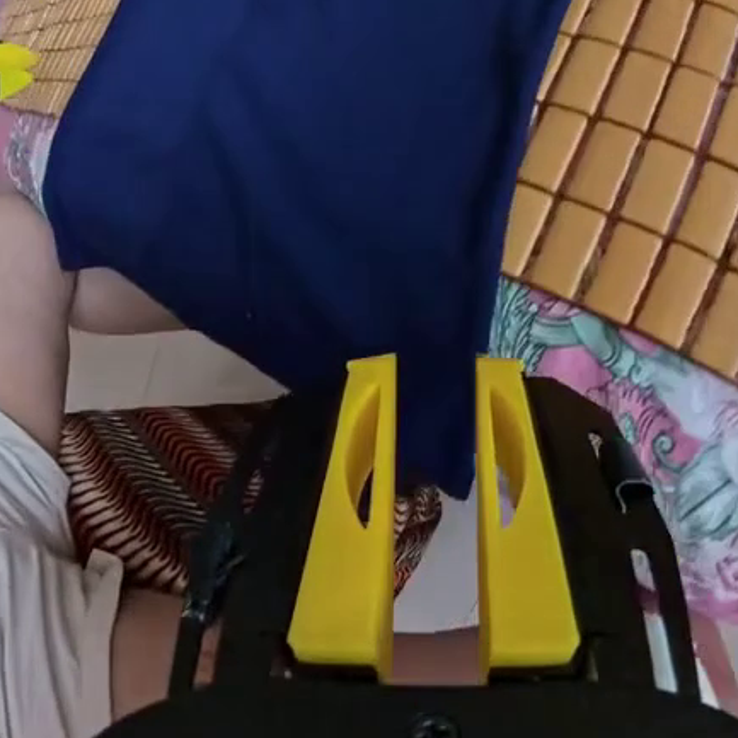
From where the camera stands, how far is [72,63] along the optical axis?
380 millimetres

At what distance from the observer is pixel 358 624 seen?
0.06 meters

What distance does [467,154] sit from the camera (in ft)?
0.60

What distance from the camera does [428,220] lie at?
0.643 ft

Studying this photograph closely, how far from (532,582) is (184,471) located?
420mm

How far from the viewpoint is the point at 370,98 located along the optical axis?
0.677 ft

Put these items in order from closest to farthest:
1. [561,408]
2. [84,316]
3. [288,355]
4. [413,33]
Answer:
[561,408]
[413,33]
[288,355]
[84,316]

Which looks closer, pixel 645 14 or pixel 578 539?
pixel 578 539

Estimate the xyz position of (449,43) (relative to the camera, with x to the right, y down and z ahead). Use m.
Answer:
(0.033, -0.148, 0.187)

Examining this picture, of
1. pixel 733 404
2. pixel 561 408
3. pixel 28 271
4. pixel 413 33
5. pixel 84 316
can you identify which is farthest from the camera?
pixel 84 316

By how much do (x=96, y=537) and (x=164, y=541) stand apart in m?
0.06

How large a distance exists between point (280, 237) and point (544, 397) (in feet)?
0.59

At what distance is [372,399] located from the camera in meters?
0.10

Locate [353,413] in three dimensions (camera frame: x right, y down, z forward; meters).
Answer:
(-0.003, 0.009, 0.098)

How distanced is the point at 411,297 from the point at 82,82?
389 mm

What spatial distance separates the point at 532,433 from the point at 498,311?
0.349ft

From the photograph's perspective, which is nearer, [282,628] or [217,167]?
[282,628]

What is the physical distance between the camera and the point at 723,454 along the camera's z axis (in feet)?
0.47

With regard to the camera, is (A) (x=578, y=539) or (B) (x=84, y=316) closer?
(A) (x=578, y=539)

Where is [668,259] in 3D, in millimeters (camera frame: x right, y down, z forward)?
(108, -40, 149)

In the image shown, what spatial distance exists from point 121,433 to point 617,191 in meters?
0.47

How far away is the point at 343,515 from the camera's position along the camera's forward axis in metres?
0.08

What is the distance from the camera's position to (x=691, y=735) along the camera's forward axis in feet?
0.12
